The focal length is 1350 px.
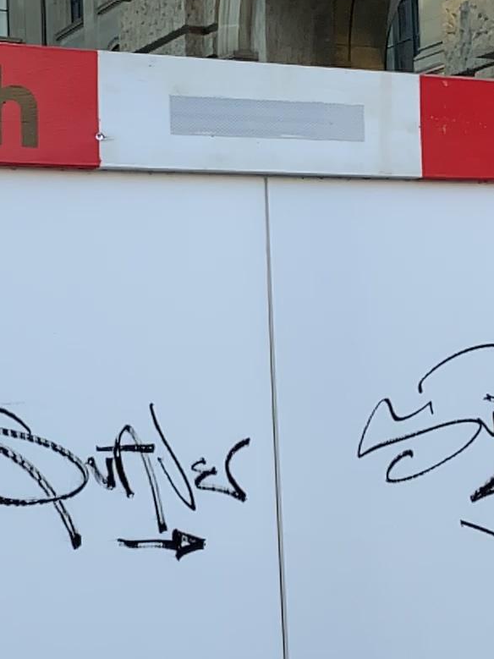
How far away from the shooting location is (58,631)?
5.37ft

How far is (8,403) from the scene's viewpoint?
1.62 meters

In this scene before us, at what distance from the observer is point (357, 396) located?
1.86 metres

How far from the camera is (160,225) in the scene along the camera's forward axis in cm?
173

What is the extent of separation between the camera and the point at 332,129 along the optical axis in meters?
1.83

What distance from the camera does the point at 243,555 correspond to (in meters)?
1.77

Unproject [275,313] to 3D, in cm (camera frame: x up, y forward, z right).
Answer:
(2, 180, 4)

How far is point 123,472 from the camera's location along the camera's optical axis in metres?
1.69

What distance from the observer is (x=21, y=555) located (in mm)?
1618

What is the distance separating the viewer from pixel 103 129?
1673mm
